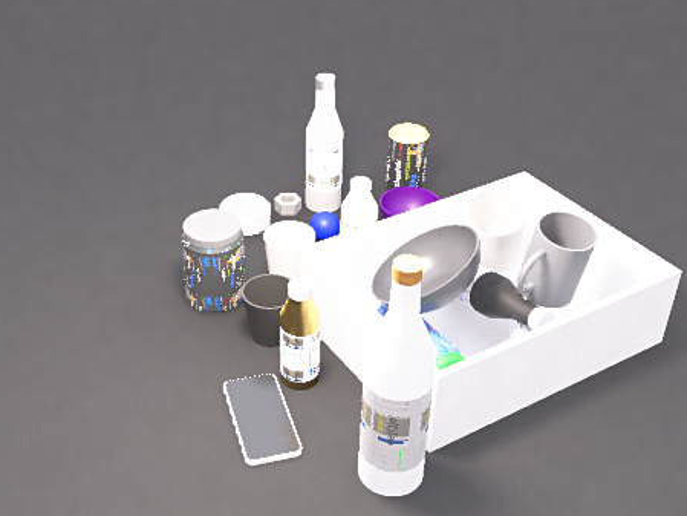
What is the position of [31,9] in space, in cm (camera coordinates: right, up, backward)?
(-77.5, 61.6, -229.2)

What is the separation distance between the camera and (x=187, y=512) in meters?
1.05

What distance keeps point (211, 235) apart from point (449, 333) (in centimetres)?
35.6

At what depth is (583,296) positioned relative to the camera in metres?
1.40

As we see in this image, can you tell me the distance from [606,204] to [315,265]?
61.1 centimetres

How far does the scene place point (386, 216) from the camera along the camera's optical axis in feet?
4.93

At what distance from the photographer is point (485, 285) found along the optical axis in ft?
4.19

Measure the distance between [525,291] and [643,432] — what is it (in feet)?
0.73

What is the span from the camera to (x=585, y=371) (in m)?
1.25

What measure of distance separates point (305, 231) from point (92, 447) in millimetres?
426

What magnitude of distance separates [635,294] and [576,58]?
1025 mm

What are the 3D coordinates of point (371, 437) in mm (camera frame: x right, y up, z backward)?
(30, -198, -1047)

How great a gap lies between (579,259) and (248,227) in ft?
1.76

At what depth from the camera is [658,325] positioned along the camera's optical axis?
129.9 cm

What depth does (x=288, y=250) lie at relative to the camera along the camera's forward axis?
1293 millimetres

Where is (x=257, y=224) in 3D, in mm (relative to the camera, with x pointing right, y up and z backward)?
(-137, 54, -1496)

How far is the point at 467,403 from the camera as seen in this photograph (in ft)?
3.72

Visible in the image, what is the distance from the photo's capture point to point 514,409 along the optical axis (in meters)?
1.20
